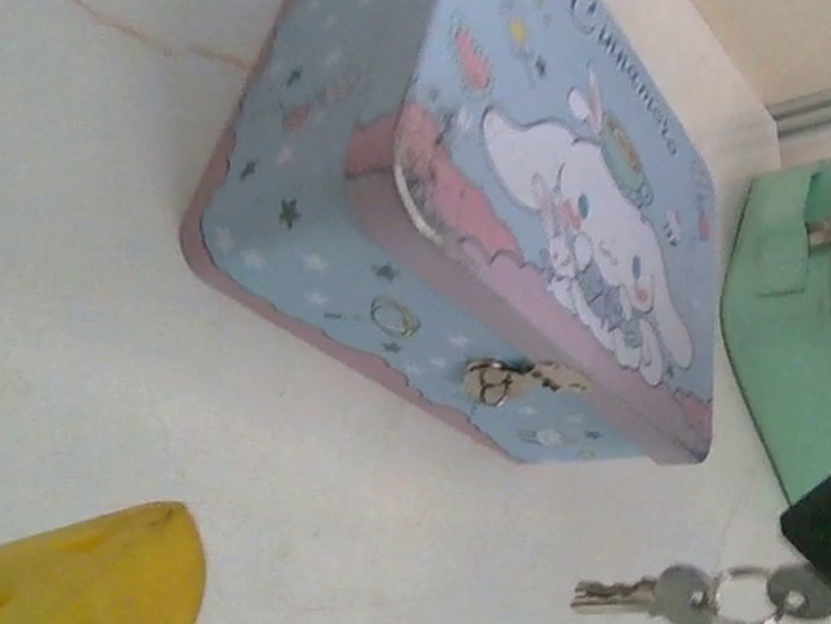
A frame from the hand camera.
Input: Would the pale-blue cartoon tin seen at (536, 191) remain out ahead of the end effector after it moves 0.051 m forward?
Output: yes
